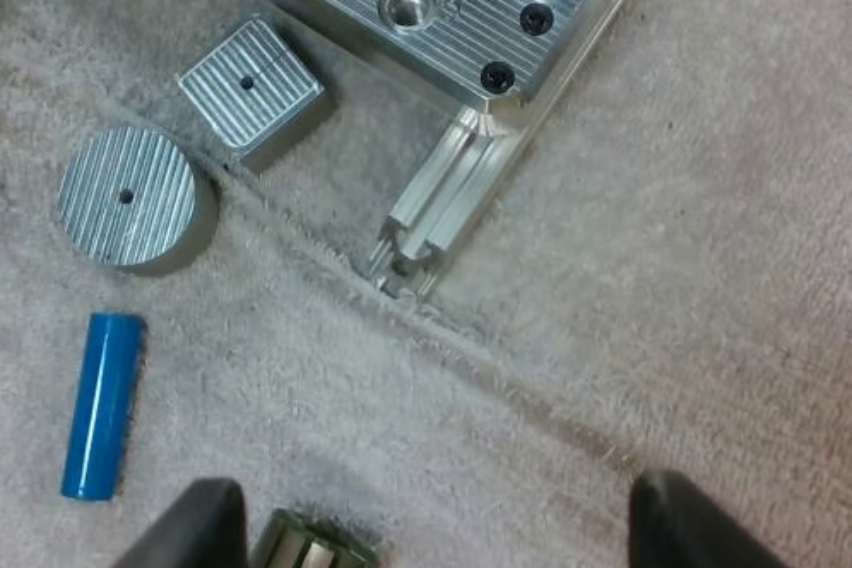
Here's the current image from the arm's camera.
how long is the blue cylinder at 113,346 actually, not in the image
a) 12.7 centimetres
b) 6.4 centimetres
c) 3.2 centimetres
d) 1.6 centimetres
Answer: b) 6.4 centimetres
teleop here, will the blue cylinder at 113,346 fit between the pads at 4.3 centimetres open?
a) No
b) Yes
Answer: b) Yes
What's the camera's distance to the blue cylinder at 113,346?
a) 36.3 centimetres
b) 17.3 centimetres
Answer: a) 36.3 centimetres
